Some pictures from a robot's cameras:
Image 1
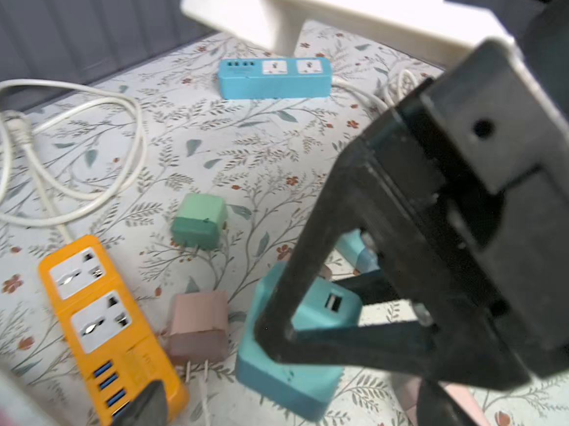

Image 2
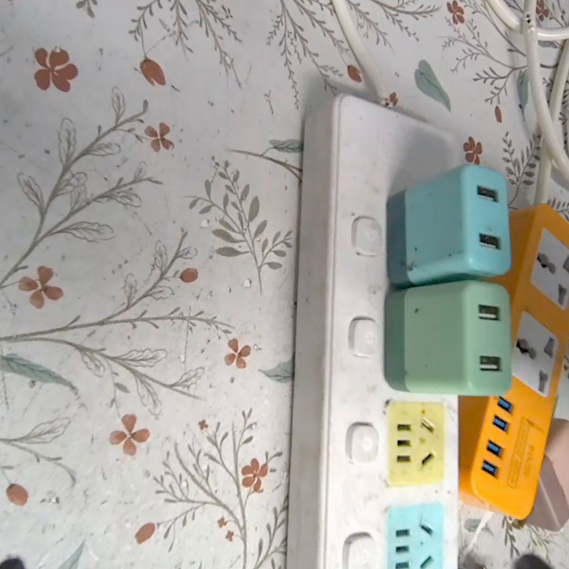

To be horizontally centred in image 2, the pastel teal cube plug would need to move left.
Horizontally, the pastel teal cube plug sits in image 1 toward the left.
